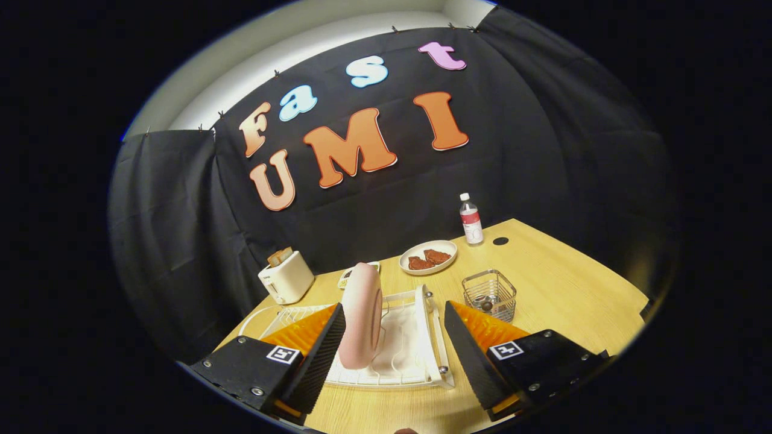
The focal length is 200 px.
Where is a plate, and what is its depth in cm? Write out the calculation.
Position in the image: (443, 246)
Endpoints: (399, 266), (456, 249)
Size in pixels = √((456 − 399)² + (266 − 249)²) = 59 px
Physical size ≈ 19.8 cm
Depth = focal length × physical size / size in pixels = 200 × 19.8 / 59 = 67.1 cm
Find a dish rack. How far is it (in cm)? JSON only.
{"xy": [408, 365], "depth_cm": 23.3}
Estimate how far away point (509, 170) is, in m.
0.683
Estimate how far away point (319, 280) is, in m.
0.743
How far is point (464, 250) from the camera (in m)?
0.629
